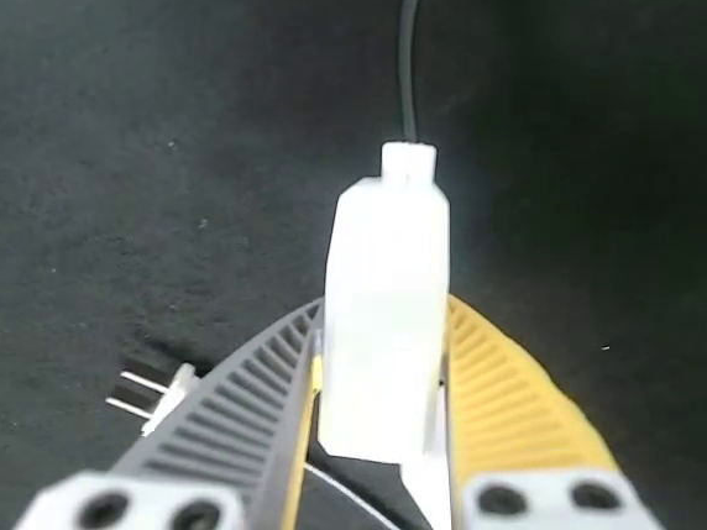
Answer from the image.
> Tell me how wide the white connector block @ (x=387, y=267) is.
~2.1 cm
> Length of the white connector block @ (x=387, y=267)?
~5.8 cm
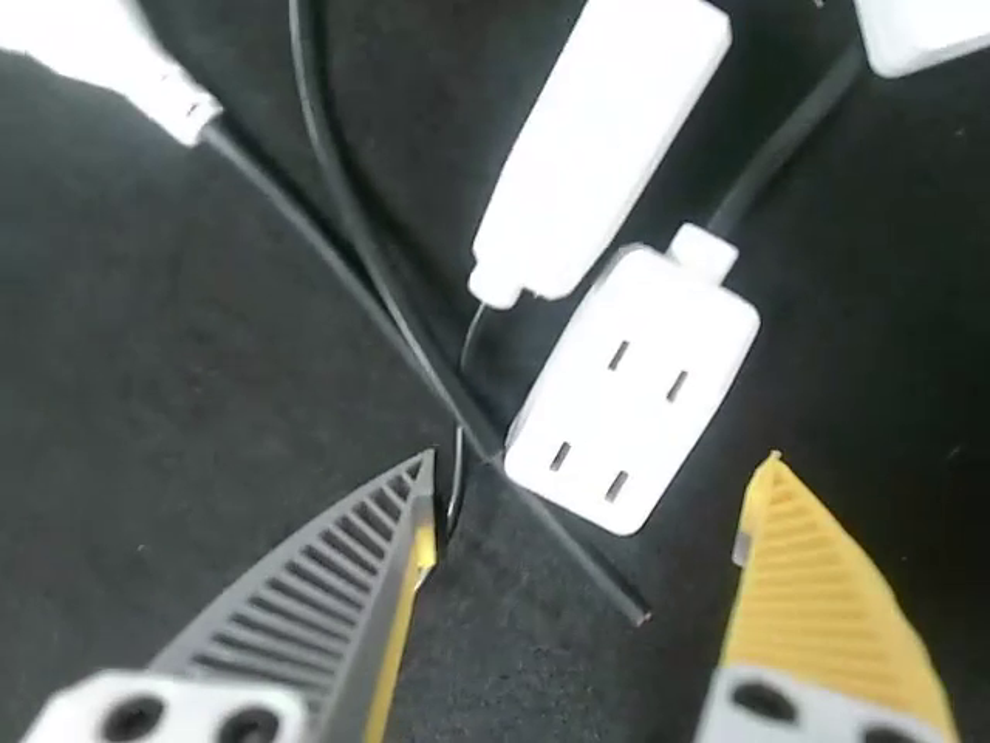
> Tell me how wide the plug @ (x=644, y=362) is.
~3.0 cm
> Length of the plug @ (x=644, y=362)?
~5.7 cm
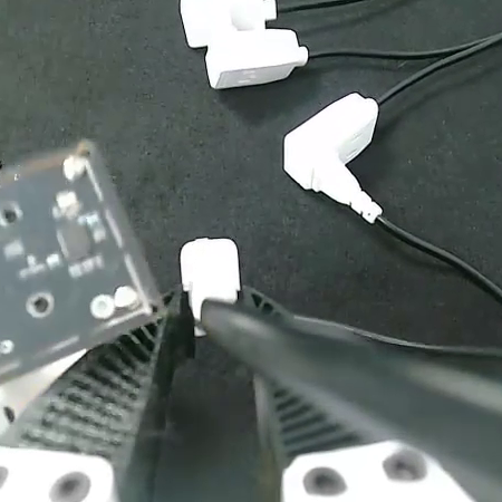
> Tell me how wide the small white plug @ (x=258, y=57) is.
~2.9 cm
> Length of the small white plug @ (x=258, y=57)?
~5.6 cm
